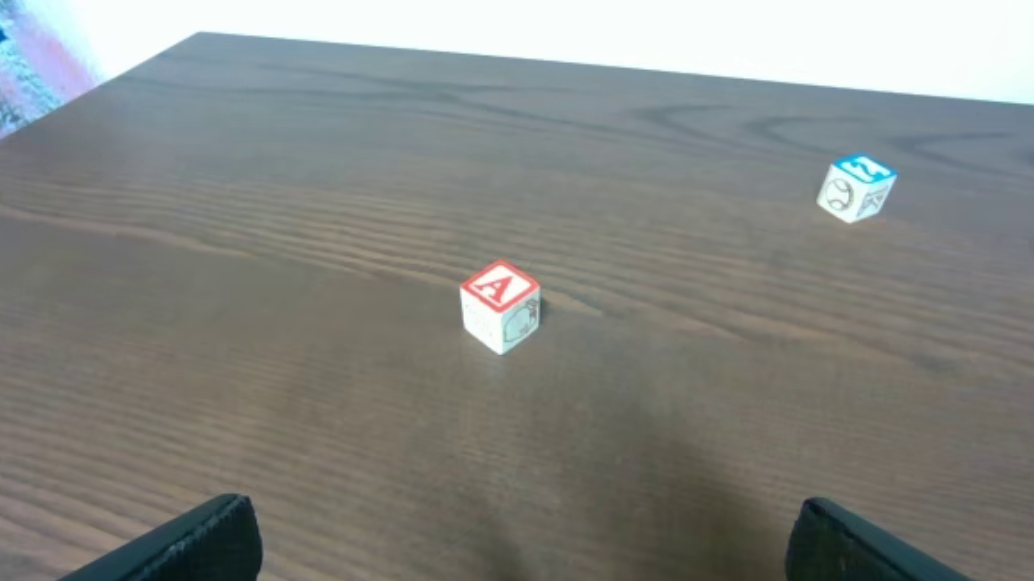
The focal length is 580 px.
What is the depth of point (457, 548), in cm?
22.8
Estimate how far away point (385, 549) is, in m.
0.227
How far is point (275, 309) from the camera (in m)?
0.325
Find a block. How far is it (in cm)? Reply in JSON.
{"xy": [500, 307], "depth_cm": 28.1}
